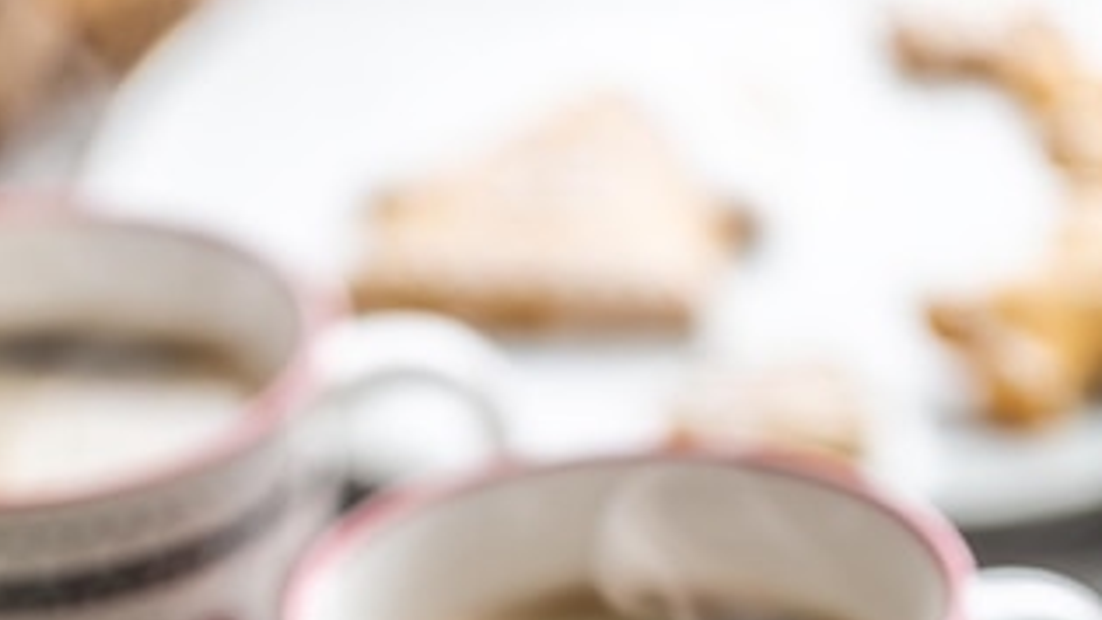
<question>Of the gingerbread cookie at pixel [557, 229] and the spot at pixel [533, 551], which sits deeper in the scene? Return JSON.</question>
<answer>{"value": "gingerbread cookie at pixel [557, 229]"}</answer>
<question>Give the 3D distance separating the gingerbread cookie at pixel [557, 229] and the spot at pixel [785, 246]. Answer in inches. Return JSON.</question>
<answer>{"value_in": 1.9}</answer>
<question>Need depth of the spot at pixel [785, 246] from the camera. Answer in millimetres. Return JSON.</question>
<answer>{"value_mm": 1048}</answer>
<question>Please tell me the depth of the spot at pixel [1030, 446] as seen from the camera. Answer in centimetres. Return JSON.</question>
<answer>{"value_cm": 95.0}</answer>
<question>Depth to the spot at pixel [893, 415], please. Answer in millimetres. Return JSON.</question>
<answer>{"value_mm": 964}</answer>
